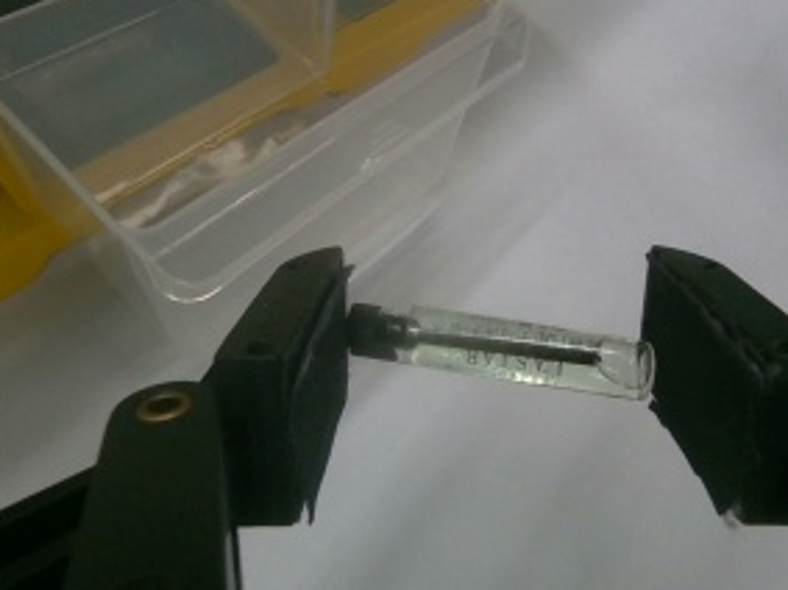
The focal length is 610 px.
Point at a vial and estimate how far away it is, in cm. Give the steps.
Position in the image: (516, 349)
Edges: (350, 326), (652, 372)
Size in the image = sqrt((652 - 350)^2 + (372 - 326)^2) = 305 px
True size ≈ 4.4 cm
Depth = focal length * true size / size in the image = 610 * 4.4 / 305 = 8.8 cm
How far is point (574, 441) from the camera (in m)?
0.217
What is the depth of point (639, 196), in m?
0.280
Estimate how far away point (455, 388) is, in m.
0.217
